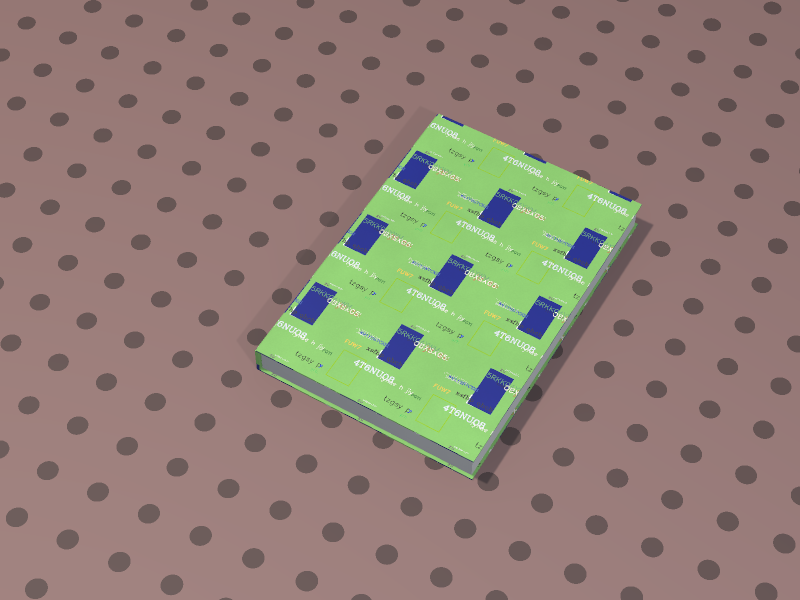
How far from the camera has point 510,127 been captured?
1.04 meters

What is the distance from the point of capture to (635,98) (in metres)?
1.05

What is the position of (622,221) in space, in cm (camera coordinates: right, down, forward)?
(12.6, -4.4, 97.5)

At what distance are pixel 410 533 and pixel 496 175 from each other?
0.23 m

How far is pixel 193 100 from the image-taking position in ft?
3.45

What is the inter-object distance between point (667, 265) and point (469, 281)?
0.12m

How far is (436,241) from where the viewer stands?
3.170ft

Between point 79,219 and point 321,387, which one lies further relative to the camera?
point 79,219

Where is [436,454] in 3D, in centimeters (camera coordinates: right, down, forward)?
(1.9, 8.1, 90.5)

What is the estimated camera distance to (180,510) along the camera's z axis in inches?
35.00

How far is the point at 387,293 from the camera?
94.5cm

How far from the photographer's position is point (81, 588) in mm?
863

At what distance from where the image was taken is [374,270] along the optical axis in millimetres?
954

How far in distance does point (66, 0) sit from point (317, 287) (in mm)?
292

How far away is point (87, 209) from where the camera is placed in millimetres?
1002

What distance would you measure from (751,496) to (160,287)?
1.128 feet

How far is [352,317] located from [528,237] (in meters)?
0.11

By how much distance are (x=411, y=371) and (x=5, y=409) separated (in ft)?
0.72

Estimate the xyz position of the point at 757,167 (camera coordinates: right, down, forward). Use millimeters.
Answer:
(212, -79, 1023)

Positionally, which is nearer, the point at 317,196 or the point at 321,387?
the point at 321,387
